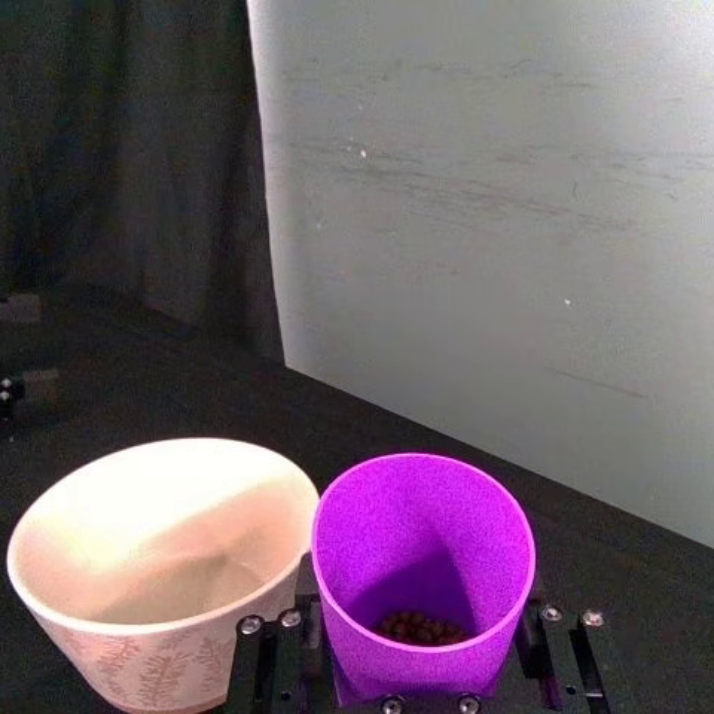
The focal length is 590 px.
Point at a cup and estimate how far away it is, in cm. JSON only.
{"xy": [165, 542], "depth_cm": 32.6}
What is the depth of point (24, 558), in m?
0.247
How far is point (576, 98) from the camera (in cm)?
62.6
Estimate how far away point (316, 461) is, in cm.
45.1
